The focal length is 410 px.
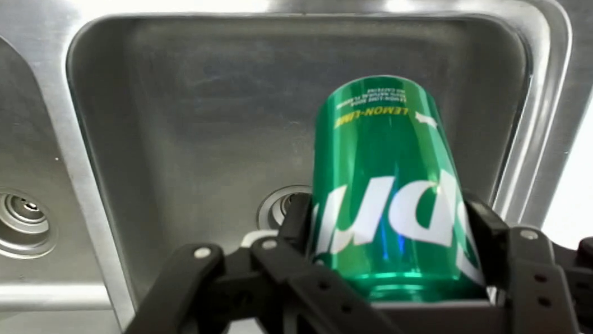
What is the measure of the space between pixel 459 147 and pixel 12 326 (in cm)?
61.4

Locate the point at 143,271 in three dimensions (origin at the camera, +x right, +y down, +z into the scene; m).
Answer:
(-0.169, 0.116, 0.458)

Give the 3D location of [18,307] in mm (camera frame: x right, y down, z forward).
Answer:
(-382, 193, 570)

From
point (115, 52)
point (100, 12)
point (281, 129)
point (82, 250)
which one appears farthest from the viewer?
point (82, 250)

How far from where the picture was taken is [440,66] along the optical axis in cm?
42.3

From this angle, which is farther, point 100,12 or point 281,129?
point 281,129

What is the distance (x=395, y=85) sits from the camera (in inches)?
6.44

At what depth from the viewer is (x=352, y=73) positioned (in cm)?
43.8

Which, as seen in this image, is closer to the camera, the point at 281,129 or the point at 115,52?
the point at 115,52

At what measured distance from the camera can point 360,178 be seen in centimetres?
13.8

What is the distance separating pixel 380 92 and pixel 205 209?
406mm

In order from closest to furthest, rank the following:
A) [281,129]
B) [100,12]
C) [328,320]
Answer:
[328,320] < [100,12] < [281,129]

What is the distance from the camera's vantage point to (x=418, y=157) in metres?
0.140

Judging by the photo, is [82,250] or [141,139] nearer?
[141,139]

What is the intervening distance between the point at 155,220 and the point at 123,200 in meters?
0.088

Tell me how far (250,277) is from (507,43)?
30.3 cm

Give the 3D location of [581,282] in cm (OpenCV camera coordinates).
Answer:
(7.9, 3.2, 11.2)

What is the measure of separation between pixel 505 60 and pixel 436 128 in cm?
22.9

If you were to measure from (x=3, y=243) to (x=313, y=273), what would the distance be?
0.625m

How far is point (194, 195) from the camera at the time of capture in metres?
0.516

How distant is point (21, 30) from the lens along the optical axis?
29.3 centimetres

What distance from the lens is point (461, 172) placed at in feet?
1.423

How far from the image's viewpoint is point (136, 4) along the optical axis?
0.936ft
